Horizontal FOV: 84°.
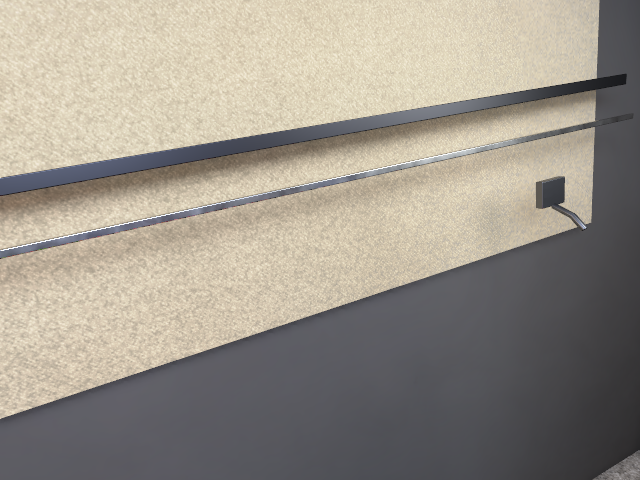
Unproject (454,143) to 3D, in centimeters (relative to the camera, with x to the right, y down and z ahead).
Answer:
(37.5, -26.9, 98.5)

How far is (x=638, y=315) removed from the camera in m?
1.510

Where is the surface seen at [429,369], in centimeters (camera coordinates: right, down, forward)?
(36.0, 42.6, 116.3)

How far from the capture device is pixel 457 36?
923 mm

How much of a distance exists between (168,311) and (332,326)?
43.6cm

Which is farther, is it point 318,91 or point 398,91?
point 398,91

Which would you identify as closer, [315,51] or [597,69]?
[315,51]

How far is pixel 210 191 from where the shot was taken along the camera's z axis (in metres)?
0.791

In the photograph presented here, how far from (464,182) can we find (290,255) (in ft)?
1.807

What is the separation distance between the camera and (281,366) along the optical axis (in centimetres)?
97.4

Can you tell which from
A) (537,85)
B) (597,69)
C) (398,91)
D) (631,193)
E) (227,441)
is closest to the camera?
(398,91)

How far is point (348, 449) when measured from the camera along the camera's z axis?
1.114m

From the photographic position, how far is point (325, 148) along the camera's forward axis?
862 millimetres

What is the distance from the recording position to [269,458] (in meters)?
1.021

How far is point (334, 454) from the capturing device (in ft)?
3.606

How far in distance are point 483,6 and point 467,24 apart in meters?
0.068

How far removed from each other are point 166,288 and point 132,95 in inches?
16.14

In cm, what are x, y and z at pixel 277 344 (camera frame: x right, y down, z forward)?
(-11.5, 28.3, 95.7)

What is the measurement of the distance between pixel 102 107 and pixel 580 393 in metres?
1.931

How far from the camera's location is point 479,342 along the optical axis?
1217mm

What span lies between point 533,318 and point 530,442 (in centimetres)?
55.7

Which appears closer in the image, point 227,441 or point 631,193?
point 227,441

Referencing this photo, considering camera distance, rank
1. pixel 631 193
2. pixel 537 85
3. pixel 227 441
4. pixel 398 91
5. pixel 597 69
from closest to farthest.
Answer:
pixel 398 91, pixel 227 441, pixel 537 85, pixel 597 69, pixel 631 193
